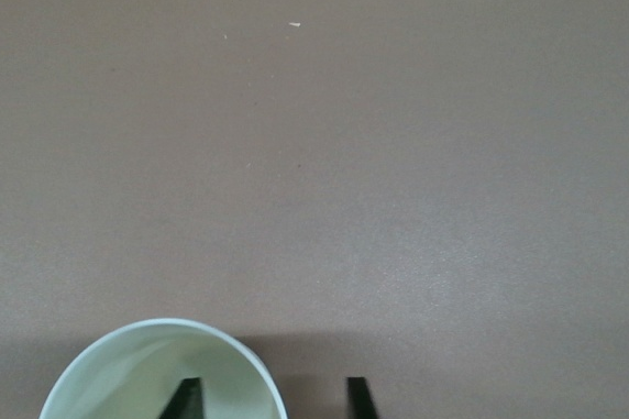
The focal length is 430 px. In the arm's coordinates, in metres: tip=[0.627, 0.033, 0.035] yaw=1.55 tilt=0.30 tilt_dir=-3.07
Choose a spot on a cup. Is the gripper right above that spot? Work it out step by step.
Cup: at (123, 394)
Where the gripper would land: (273, 396)
Error right in the image: about -0.059 m
Error up in the image: about 0.001 m
Image right, in the arm's axes = (cos(yaw), sin(yaw)) = (cos(1.55), sin(1.55)) = (0.021, 1.000)
Image up, in the arm's axes = (-sin(yaw), cos(yaw)) = (-1.000, 0.021)
Move = error right * image right + error up * image up = -0.059 * (0.021, 1.000) + 0.001 * (-1.000, 0.021) = (-0.002, -0.059) m
Target = tip + move = (0.627, 0.033) + (-0.002, -0.059) = (0.625, -0.026) m
Distance to move = sqrt((-0.002)^2 + (-0.059)^2) = 0.059 m
Lined up (within 0.02 m)? 0.059 >= 0.02, so no
